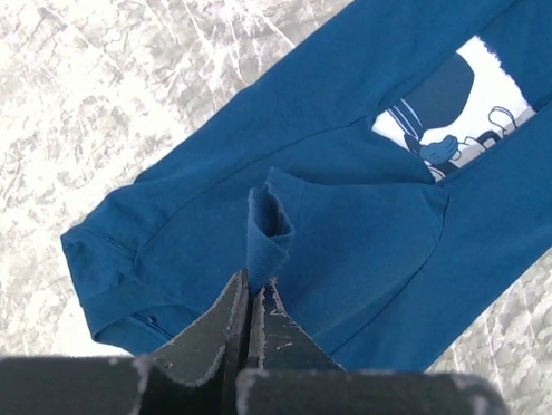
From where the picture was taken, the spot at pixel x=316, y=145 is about 31.7 centimetres away.
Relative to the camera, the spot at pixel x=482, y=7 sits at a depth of 34.3 centimetres.
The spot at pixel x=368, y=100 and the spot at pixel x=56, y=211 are 24.1 centimetres apart.
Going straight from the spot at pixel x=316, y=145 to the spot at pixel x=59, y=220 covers 19.3 centimetres.
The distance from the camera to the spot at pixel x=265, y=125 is 31.8 centimetres.
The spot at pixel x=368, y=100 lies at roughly 32.6 centimetres from the camera.
